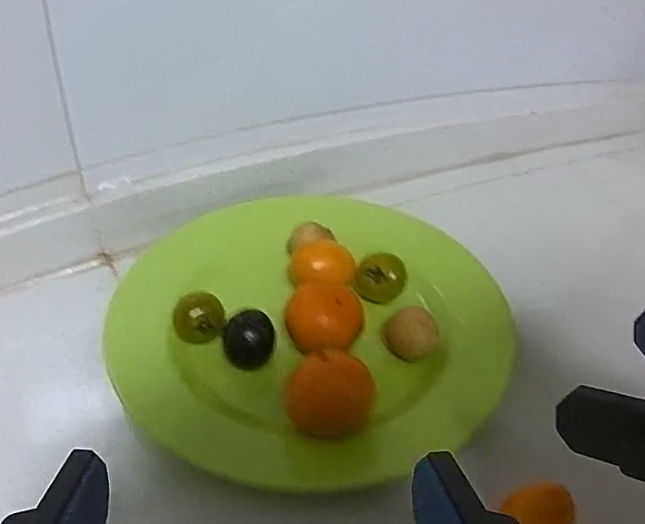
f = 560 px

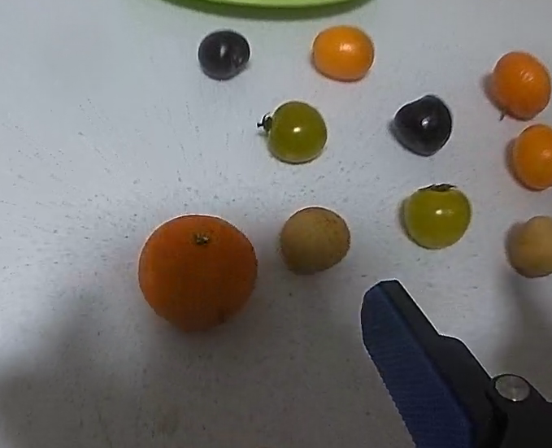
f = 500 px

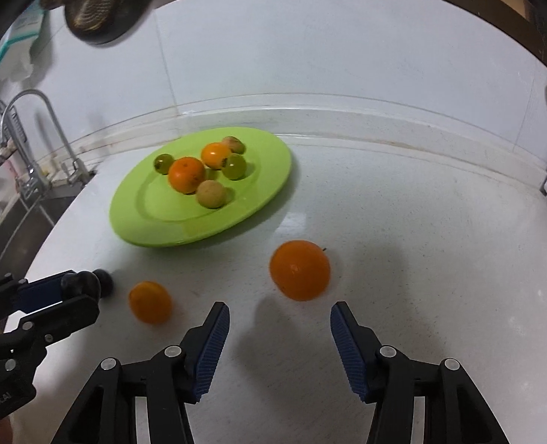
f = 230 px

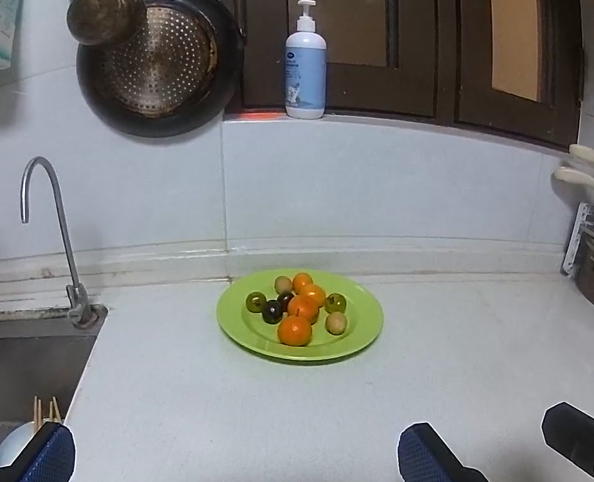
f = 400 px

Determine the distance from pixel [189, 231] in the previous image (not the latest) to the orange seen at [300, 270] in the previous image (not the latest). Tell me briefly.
10.5 centimeters or so.
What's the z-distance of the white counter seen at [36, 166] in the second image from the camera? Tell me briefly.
Close to 21.5 centimeters.
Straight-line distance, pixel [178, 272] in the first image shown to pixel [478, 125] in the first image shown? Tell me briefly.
The distance is about 28.8 centimeters.
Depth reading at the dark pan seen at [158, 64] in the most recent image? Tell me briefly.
Roughly 45.8 centimeters from the viewpoint.
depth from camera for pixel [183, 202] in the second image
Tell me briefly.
Close to 21.6 centimeters.
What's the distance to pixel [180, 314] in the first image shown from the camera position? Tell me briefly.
Looks like 28.3 centimeters.
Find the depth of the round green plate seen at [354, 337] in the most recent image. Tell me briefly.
Roughly 47.2 centimeters.
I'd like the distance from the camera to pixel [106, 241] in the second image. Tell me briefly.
Estimated at 19.8 centimeters.
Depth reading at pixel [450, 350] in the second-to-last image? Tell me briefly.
It's 10.9 centimeters away.
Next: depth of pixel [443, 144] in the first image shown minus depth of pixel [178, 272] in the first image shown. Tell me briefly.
It's 12.8 centimeters farther away.
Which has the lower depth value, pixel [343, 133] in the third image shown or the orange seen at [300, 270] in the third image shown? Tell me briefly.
It's the orange seen at [300, 270] in the third image shown.
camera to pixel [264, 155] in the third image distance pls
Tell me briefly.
Approximately 26.4 centimeters.
